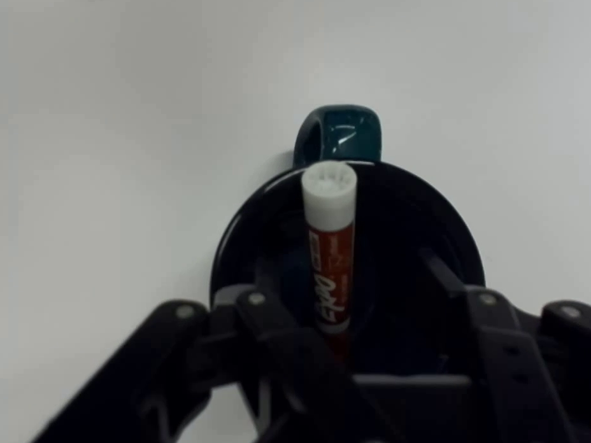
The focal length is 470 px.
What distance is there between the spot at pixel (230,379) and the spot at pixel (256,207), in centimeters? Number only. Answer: 7.0
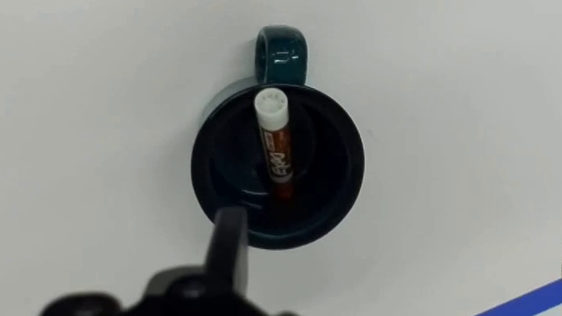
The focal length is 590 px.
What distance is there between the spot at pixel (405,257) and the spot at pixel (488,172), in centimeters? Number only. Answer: 9.6
